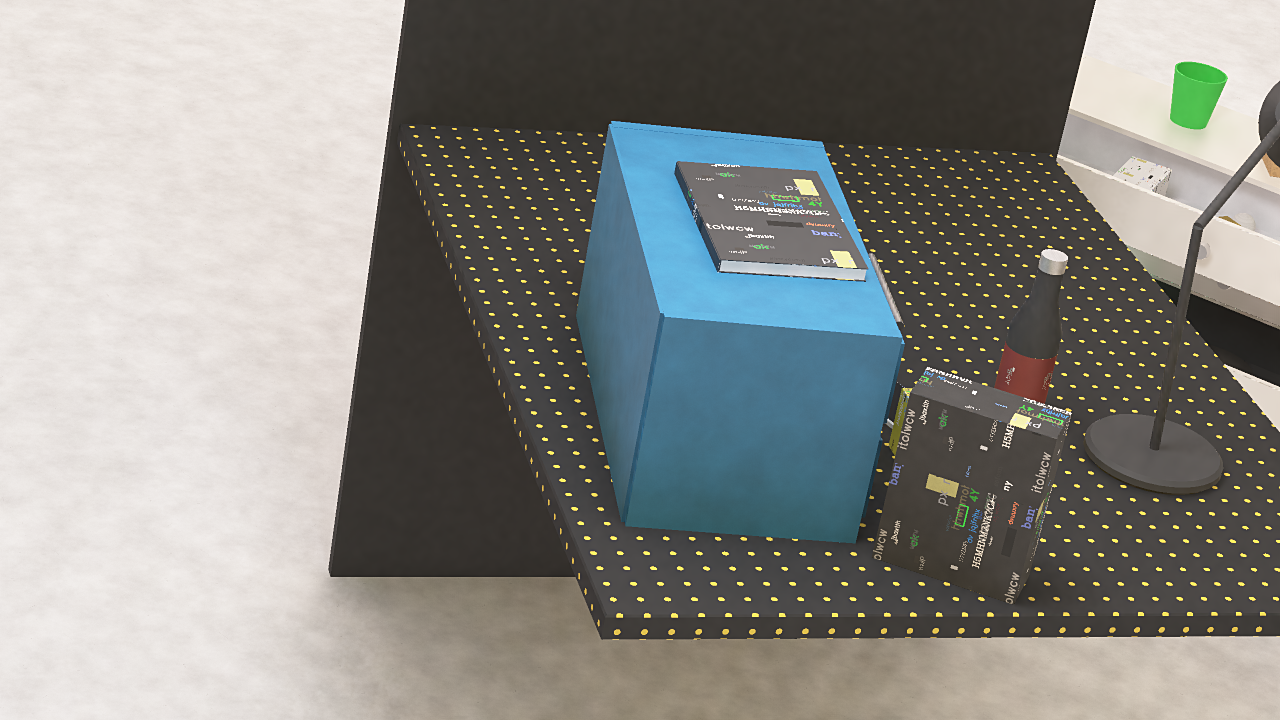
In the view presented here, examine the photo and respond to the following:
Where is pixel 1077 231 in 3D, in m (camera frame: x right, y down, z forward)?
(0.580, -0.170, 4.038)

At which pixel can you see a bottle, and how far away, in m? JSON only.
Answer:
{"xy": [1035, 334], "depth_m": 3.413}

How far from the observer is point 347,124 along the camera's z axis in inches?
223.71

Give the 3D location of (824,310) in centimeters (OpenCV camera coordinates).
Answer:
(19.0, -5.1, 314.1)

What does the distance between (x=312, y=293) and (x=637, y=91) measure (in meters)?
1.173

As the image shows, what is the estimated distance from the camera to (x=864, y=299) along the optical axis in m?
3.179

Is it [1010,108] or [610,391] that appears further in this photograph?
[1010,108]

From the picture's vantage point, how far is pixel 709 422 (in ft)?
10.285

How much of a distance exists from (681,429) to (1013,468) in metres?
0.342

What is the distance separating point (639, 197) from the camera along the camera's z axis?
3.311m

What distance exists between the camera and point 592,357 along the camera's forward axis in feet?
11.321

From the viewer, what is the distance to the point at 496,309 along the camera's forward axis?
356.9 centimetres

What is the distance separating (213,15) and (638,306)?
3028mm

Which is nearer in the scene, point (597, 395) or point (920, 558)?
point (920, 558)

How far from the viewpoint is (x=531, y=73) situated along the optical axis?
400.1 centimetres

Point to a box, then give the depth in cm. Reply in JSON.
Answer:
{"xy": [970, 484], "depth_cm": 313.3}

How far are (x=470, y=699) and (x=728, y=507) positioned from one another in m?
1.017

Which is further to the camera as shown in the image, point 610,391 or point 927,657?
point 927,657

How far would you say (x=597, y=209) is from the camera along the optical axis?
3502 mm
